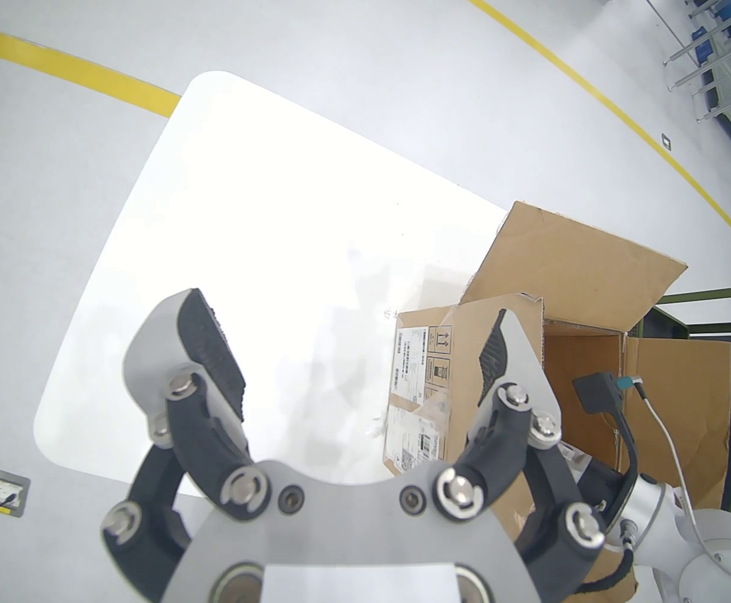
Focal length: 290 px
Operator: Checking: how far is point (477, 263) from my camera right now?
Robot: 54.7 cm
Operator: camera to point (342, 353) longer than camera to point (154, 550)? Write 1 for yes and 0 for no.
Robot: 1
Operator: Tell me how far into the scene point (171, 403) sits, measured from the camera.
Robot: 7.5 cm
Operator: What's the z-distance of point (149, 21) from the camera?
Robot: 92.4 cm
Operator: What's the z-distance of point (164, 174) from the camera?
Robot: 37.5 cm
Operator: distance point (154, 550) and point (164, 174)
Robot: 45.7 cm
